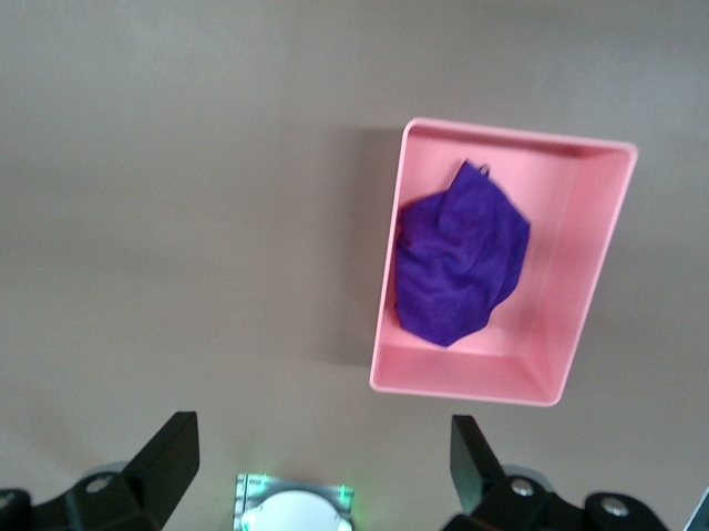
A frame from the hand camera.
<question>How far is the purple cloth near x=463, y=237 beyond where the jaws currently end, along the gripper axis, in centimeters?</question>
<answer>about 38.8 cm</answer>
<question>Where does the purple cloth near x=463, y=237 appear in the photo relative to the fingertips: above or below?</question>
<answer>above</answer>
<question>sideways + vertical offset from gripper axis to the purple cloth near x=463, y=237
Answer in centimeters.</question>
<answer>right 14.9 cm / up 5.3 cm</answer>
